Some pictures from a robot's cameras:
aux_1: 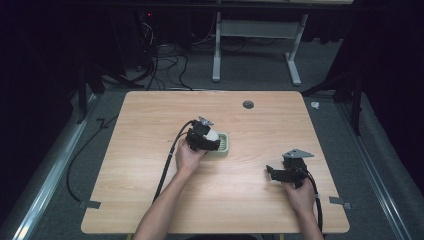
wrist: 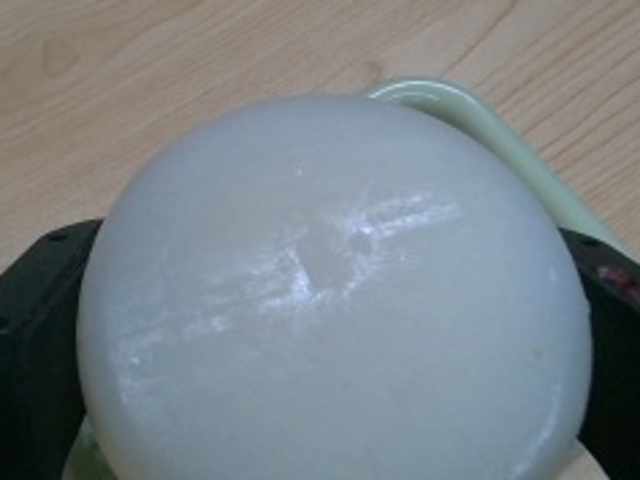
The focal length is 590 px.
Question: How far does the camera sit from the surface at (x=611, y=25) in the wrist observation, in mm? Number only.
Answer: 200

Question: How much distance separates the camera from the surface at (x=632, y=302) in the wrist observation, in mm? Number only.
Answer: 77

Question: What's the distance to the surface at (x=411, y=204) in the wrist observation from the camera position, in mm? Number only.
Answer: 76

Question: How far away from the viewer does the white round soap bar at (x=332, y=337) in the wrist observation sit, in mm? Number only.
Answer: 70

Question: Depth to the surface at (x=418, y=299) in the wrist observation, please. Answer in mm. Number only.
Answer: 72

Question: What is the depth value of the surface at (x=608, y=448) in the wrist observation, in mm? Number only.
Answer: 82

